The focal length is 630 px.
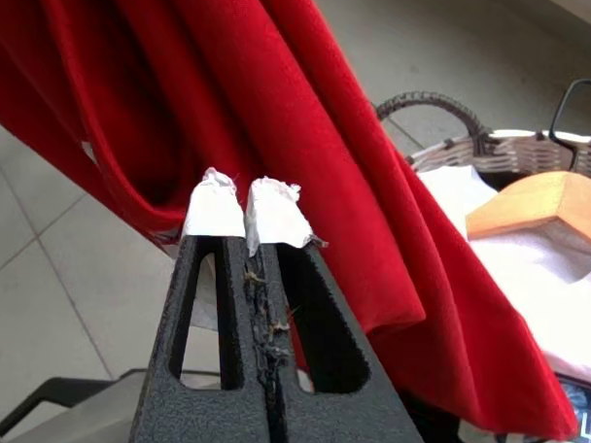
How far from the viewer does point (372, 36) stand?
1.079 m

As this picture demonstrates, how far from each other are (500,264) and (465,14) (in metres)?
0.620

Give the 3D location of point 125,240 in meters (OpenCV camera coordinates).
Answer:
(-0.309, 0.034, 1.110)

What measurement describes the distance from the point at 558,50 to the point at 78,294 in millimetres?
858

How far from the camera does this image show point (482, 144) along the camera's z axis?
1.961 feet

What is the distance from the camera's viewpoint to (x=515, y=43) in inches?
38.54

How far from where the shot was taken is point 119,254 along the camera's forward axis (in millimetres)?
1103

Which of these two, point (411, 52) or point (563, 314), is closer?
point (563, 314)

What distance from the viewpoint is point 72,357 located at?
1057 mm

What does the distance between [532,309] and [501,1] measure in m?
0.668

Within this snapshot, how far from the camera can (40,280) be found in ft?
3.747

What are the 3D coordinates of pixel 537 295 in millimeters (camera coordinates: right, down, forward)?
(176, 56, 505)

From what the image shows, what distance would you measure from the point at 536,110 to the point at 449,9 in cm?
23.1

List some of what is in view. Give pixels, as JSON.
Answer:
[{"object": "garment", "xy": [165, 14]}, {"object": "wooden hanger", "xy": [544, 204]}]

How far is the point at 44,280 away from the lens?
113.8 cm

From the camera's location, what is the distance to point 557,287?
508mm
